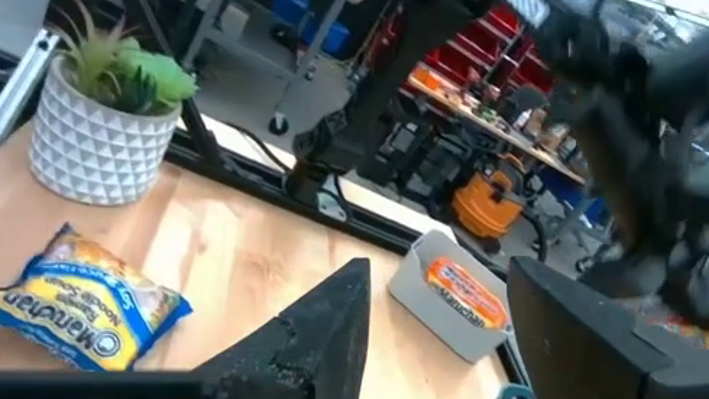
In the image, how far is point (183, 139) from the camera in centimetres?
70.7

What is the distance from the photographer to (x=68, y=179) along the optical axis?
0.519m

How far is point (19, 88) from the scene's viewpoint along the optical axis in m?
0.551

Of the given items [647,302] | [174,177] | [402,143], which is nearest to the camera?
[647,302]

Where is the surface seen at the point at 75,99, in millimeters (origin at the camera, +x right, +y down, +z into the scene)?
(-269, -98, 474)

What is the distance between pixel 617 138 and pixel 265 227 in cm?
48.0

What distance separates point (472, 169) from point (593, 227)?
4.551 ft

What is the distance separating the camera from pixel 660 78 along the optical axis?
31.9cm

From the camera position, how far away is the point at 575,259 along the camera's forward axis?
3950 millimetres

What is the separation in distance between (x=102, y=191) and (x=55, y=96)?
4.28 inches

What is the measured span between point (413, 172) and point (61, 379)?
3250 mm

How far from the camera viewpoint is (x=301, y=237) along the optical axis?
70.9cm

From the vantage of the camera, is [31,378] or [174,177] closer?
[31,378]

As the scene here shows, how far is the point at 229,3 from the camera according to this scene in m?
3.168

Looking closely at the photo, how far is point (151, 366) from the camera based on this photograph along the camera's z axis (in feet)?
1.407

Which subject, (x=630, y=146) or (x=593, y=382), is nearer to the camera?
(x=593, y=382)

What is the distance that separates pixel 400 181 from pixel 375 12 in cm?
198.2

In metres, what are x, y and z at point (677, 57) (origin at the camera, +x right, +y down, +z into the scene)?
(0.233, -0.103, 0.315)

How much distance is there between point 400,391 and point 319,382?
0.546 meters

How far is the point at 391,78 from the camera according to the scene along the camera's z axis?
0.622m

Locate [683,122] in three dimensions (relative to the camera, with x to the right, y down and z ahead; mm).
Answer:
(233, -55, 311)

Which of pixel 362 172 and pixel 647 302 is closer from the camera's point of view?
pixel 647 302

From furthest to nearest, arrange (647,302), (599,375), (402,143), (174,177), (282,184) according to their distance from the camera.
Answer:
(402,143) → (282,184) → (174,177) → (647,302) → (599,375)
